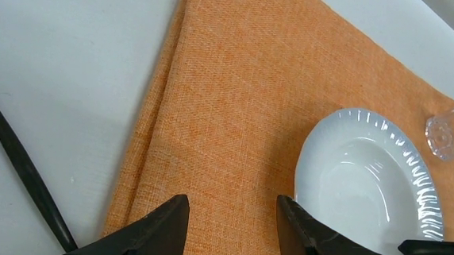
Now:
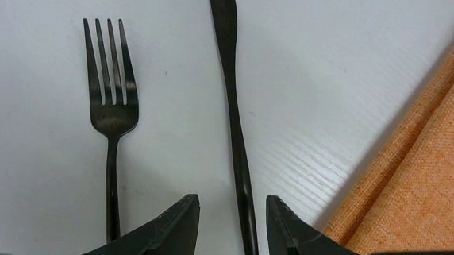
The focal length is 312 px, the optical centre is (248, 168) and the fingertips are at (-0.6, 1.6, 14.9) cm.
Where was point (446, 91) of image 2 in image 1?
[176, 43]
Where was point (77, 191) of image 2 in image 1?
out of view
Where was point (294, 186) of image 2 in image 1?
[77, 163]
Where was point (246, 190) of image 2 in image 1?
[29, 169]
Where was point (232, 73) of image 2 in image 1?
out of view
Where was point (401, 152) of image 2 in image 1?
[159, 95]
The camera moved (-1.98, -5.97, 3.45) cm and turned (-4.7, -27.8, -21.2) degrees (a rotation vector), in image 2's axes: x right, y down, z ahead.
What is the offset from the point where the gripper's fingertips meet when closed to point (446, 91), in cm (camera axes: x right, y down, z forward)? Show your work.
Match in image 1: (176, 43)
Lens distortion: small
Corrected for the turn = (176, 43) rotated by (4.7, 27.8, 21.2) degrees = (388, 16)
Parallax in y = 16 − 91 = -75 px
Pixels from centre = 16 − 168 = -152 px
Depth = (focal length × move down − pixels from centre × move ahead) / parallax = (312 × (-5.97) − (-152) × 3.45) / (-75) = (-1862.64 − (-524.4)) / (-75) = -1338.24 / (-75) = 17.8 cm
Right of the camera = (x − centre x) × depth / focal length = (446 − 248) × 17.8 / 312 = 11.3 cm
Down from the camera = (y − centre y) × depth / focal length = (91 − 168) × 17.8 / 312 = -4.4 cm
Offset = (right, down, depth) − fingertips = (11.3, -4.4, 17.8) − (-0.6, 1.6, 14.9) = (11.9, -6.0, 2.9) cm
Between the fingers? no
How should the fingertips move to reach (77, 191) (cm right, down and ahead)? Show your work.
Match in image 1: out of view, so can't triangulate
Estimated depth ≈ 17.1 cm
Right of the camera = (x − centre x) × depth / focal length = (77 − 248) × 17.1 / 312 = -9.4 cm
Down from the camera = (y − centre y) × depth / focal length = (191 − 168) × 17.1 / 312 = 1.3 cm
Offset = (right, down, depth) − fingertips = (-9.4, 1.3, 17.1) − (-0.6, 1.6, 14.9) = (-8.8, -0.3, 2.2) cm
Between the fingers? no
